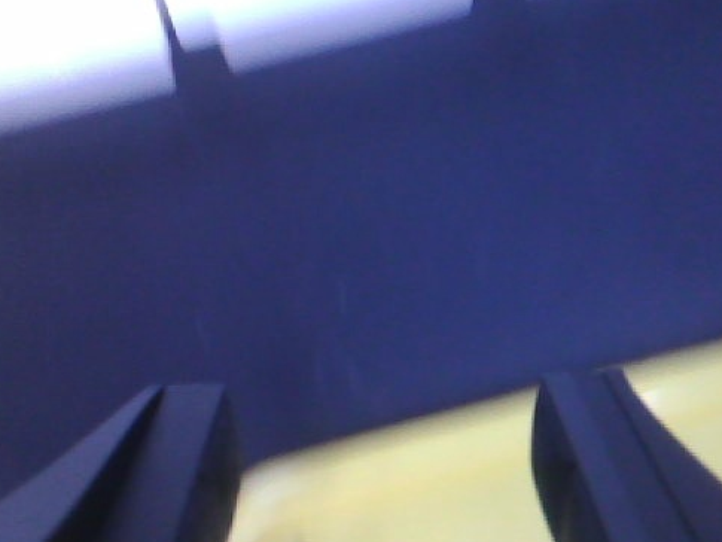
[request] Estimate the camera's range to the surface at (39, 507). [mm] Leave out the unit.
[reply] 81
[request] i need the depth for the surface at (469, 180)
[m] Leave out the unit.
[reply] 0.35
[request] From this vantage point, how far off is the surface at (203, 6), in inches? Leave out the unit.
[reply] 14
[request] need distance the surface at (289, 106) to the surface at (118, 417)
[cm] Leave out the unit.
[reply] 29
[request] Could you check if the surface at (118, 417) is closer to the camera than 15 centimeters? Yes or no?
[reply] Yes
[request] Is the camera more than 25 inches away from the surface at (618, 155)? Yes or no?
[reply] No
